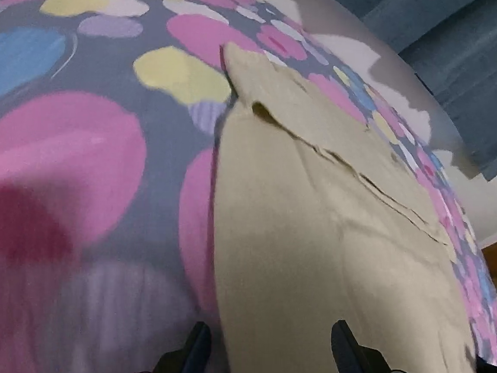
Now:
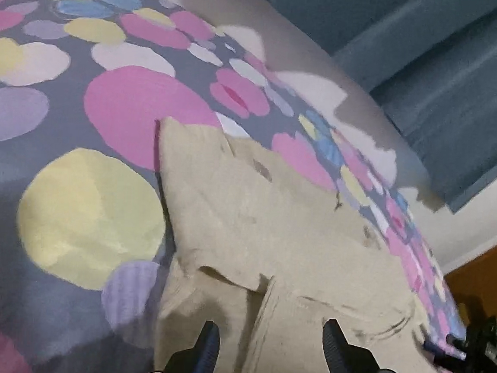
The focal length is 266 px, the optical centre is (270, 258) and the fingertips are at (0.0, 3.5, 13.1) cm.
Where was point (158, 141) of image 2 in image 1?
[223, 56]
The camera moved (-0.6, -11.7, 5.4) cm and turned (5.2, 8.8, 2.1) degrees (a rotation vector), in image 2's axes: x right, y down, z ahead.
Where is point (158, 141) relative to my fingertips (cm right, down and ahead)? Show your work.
In image 1: (223, 56)
Lens distortion: too large to triangulate
Estimated depth ≈ 19.5 cm
Right of the camera ≈ -9.5 cm
Down from the camera ≈ -9.9 cm
From the fingertips = (right, down, depth) - fingertips = (-9.5, -9.9, 19.5) - (0.0, 3.5, 13.1) = (-9.5, -13.4, 6.4) cm
Would the fingertips close on that exact spot? no
